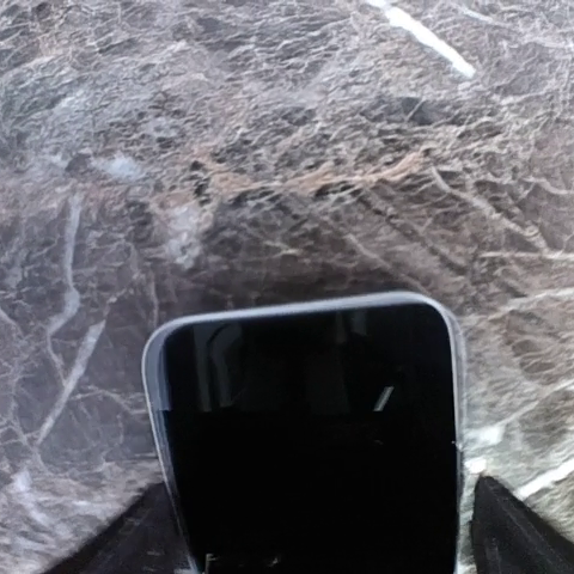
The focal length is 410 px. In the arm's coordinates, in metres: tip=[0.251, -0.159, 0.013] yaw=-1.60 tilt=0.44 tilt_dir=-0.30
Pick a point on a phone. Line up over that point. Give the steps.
Phone: at (306, 417)
Going straight down, the gripper lands at: (324, 498)
Error right in the picture ≈ -0.004 m
Error up in the picture ≈ 0.022 m
Picture right, in the arm's axes = (cos(yaw), sin(yaw)) = (cos(-1.60), sin(-1.60)) = (-0.029, -1.000)
Picture up, in the arm's axes = (-sin(yaw), cos(yaw)) = (1.000, -0.029)
Move = error right × picture right + error up × picture up = -0.004 × (-0.029, -1.000) + 0.022 × (1.000, -0.029) = (0.022, 0.003) m
New position = tip + move = (0.251, -0.159) + (0.022, 0.003) = (0.273, -0.156) m
Length of the move = √(0.022² + 0.003²) = 0.022 m
Lined up to begin with (within 0.02 m)? 0.022 ≥ 0.02, so no
